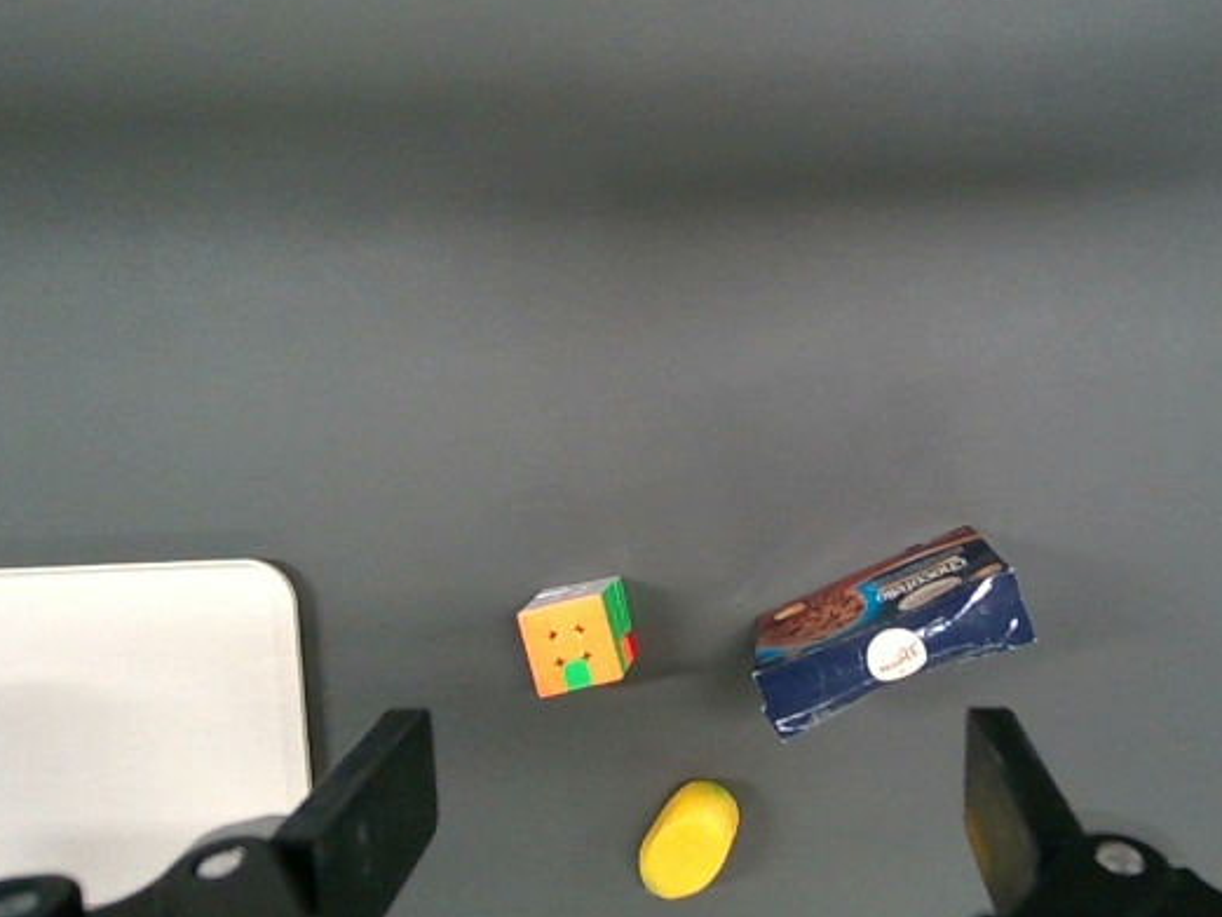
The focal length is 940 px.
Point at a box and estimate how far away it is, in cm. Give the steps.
Position in the image: (941, 601)
Endpoints: (757, 679), (1016, 577)
Size in pixels = √((1016 - 757)² + (679 - 577)²) = 278 px
Real size ≈ 15.5 cm
Depth = focal length · real size / size in pixels = 940 · 15.5 / 278 = 52.4 cm
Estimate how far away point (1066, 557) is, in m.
0.62
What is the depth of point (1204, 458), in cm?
61.4
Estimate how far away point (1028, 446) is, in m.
0.62
